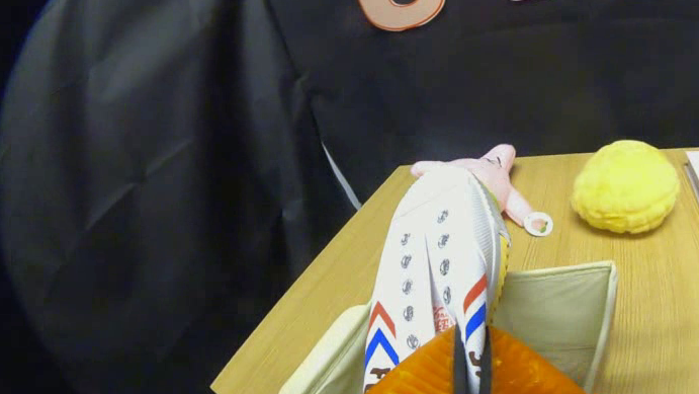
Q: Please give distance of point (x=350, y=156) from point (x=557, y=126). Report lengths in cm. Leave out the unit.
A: 66.9
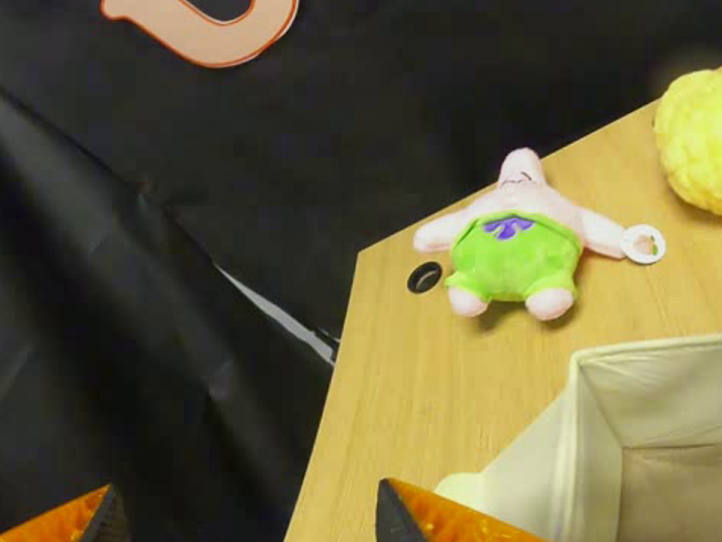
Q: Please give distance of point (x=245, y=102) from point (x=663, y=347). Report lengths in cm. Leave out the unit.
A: 74.5
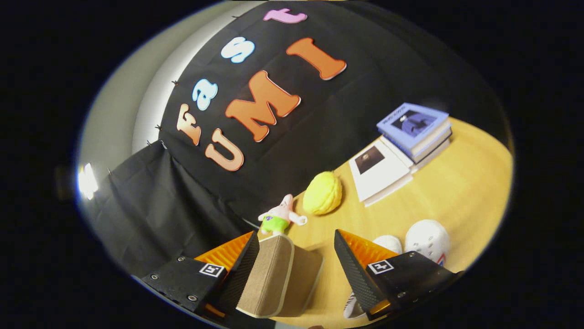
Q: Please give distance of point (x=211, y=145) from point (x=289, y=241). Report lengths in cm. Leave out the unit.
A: 91.2
